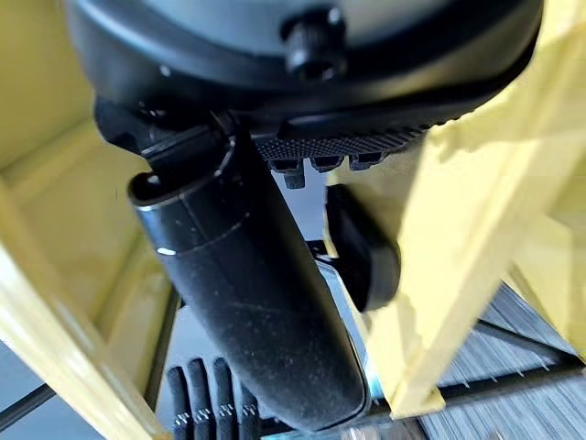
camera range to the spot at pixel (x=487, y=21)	4.6cm
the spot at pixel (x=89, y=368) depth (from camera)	20.6cm
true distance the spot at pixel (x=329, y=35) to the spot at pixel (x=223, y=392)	28.6cm
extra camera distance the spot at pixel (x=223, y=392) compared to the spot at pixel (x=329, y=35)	20.9cm
